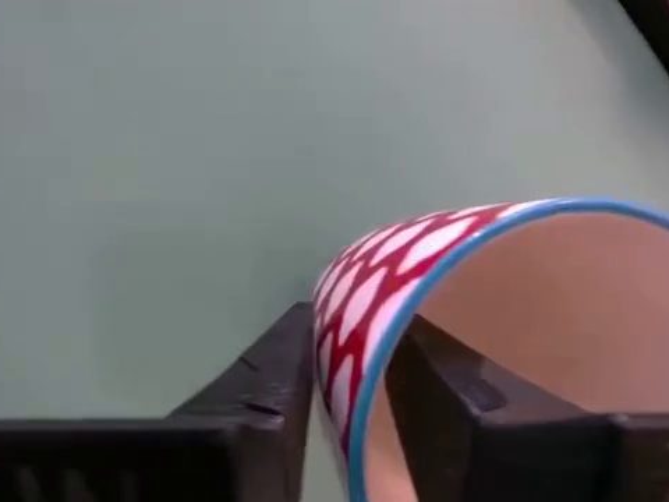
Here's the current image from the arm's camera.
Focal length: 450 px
- What distance is point (395, 120) from the camera at? Roughly is fine.
- Close to 7 in.
- distance point (34, 229) and point (206, 23)
Roughly is fine.
- Roughly 4 in.
- What is the distance between the camera and point (206, 23)? Roughly is fine.
- Its depth is about 6 in.
- Depth estimate for point (251, 66), please. Roughly is fine.
- Roughly 6 in.
- What depth would a depth sensor at the camera report for point (34, 229)? Roughly is fine.
- It's roughly 6 in from the lens.
- What depth does the camera see point (517, 32) at? Roughly is fine.
- Somewhere near 7 in.
